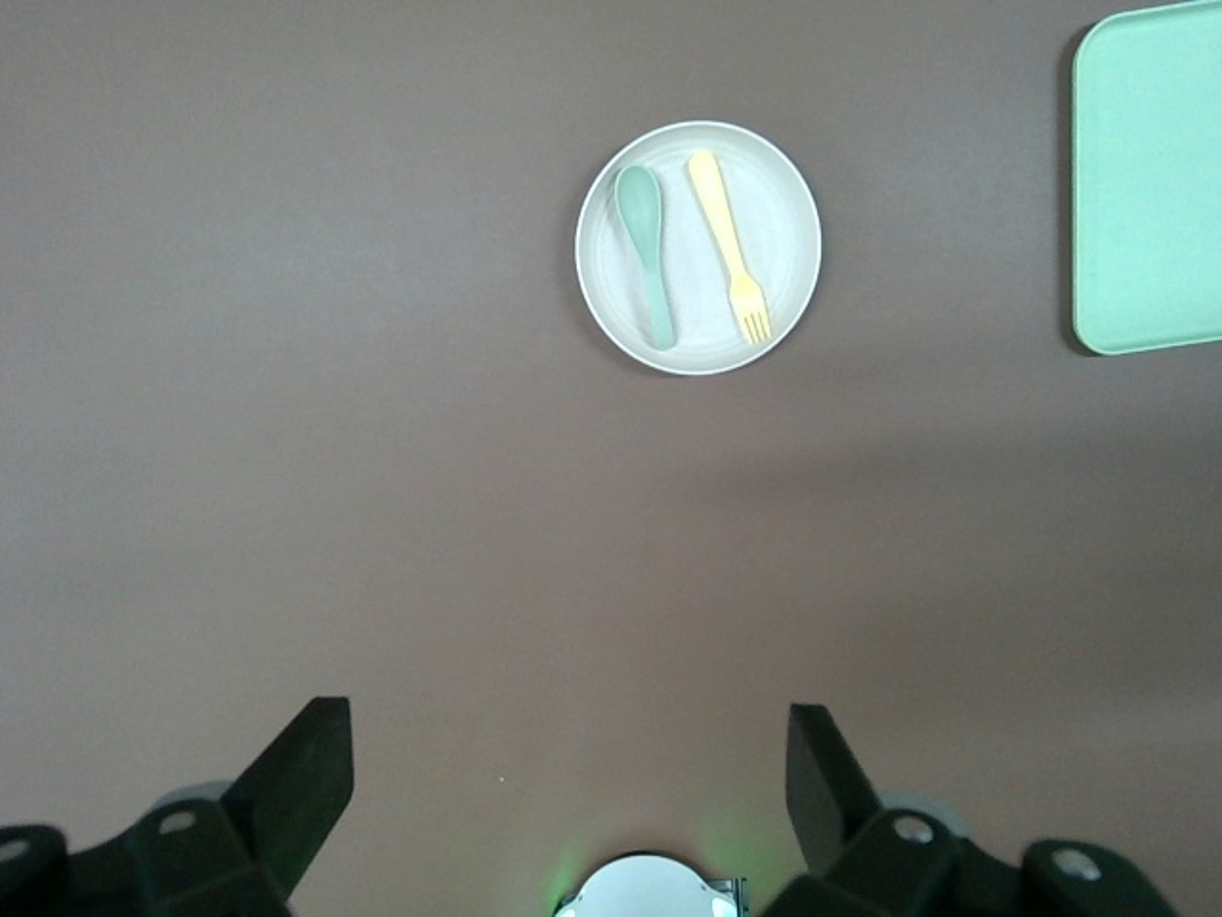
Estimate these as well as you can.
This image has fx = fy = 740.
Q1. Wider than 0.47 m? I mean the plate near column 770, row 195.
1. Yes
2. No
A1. 2

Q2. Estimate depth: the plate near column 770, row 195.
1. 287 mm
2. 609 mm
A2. 2

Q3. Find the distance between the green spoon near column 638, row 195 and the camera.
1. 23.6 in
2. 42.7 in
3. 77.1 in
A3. 1

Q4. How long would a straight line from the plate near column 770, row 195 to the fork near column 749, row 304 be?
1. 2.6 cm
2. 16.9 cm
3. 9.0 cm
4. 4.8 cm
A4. 3

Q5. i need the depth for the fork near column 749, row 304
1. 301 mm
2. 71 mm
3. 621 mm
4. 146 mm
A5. 3

